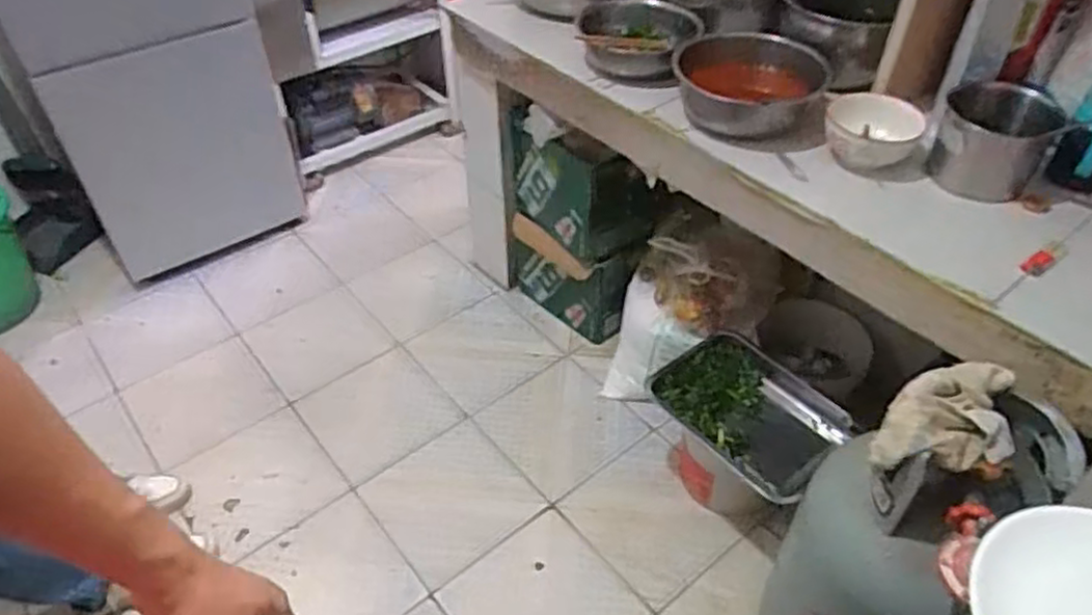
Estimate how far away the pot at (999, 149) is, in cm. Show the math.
Opposite edges: (945, 97), (1067, 130)
Real span ≈ 17.7 cm
Span in the image = √((1067 - 945)² + (130 - 97)²) = 126 px
Focal length ≈ 750 px
Depth = focal length × real span / span in the image = 750 × 17.7 / 126 = 105.4 cm
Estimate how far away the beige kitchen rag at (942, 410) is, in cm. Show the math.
Opposite edges: (869, 448), (1015, 448)
Real span ≈ 16.8 cm
Span in the image = 1015 - 869 = 146 px
Depth = focal length × real span / span in the image = 750 × 16.8 / 146 = 86.3 cm
